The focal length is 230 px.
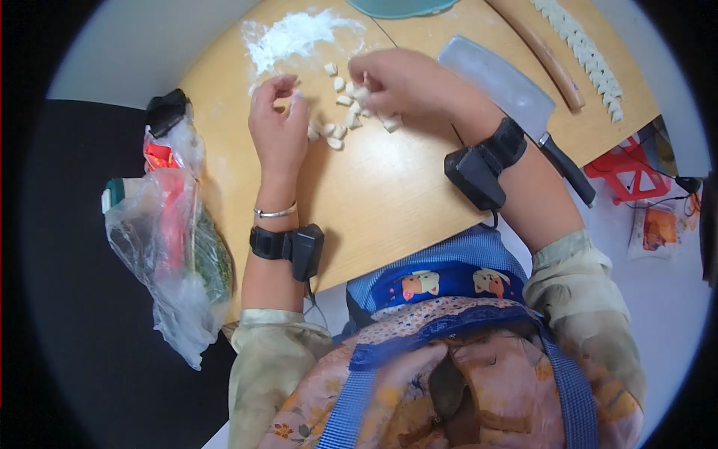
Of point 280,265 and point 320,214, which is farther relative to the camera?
point 320,214

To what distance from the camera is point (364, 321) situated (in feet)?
1.247

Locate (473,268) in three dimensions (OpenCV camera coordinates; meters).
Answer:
(0.179, 0.067, 0.363)

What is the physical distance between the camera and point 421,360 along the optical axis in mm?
171

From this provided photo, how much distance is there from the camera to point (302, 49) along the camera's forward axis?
0.280 metres

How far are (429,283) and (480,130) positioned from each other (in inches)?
9.61

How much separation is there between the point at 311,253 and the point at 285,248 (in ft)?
0.129

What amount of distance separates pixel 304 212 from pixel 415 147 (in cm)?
17.3

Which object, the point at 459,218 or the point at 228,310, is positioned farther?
the point at 228,310

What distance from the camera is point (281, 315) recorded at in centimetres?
27.6

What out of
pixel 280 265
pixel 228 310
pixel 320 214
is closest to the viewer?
pixel 280 265

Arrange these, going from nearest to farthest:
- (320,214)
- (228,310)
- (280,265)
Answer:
(280,265)
(320,214)
(228,310)

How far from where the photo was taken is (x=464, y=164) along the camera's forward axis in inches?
6.95

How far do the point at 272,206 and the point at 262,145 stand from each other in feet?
0.233

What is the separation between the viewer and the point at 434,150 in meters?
0.265

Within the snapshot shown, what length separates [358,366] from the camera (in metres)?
0.197

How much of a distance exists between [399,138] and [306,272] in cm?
20.2

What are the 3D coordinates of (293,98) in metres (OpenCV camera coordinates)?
(-0.089, -0.153, 0.229)

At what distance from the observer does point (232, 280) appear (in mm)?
355

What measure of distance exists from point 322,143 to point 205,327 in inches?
14.62

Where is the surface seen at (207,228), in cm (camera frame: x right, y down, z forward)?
(-28.7, -0.2, 33.7)

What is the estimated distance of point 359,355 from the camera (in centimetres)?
21.4
